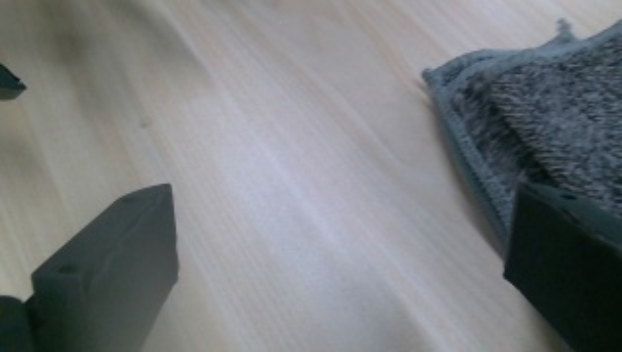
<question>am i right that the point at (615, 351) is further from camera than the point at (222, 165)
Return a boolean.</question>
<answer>False</answer>
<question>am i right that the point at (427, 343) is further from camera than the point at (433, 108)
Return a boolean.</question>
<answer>False</answer>
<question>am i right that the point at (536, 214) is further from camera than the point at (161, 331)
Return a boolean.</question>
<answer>False</answer>
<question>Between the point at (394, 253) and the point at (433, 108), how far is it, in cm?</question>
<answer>7.2 cm.</answer>
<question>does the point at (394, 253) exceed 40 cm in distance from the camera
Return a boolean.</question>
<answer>False</answer>
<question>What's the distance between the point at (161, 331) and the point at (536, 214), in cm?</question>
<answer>11.9 cm.</answer>
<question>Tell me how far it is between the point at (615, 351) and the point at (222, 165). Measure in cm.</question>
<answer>13.9 cm.</answer>
